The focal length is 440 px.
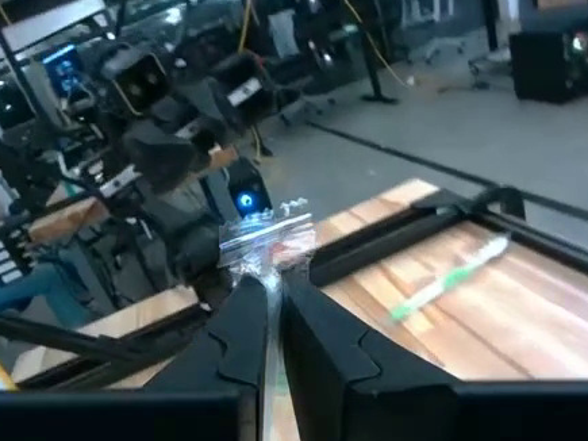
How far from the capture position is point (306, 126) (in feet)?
14.93

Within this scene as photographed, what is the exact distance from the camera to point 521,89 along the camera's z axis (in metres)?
3.25

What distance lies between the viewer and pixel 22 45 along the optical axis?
13.218 feet

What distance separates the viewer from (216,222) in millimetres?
540

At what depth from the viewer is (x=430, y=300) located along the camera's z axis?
525 millimetres

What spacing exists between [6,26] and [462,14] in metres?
4.63

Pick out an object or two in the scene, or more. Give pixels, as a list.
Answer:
- crinkled wrapper (268, 237)

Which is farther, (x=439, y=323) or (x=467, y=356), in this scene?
(x=439, y=323)

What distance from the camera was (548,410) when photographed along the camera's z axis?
0.04 metres

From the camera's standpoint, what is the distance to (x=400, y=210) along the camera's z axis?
697 millimetres

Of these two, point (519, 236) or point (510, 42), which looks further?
point (510, 42)

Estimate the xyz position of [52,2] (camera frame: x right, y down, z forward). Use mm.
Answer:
(-2379, -2156, 4042)

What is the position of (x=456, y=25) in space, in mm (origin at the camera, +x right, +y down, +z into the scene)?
(1693, -2068, 4892)

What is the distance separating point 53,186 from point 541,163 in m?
2.39

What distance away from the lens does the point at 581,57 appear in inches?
114.02

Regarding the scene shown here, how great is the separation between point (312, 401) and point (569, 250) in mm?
523

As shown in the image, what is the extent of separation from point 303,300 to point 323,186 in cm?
294.3

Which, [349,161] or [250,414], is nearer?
[250,414]
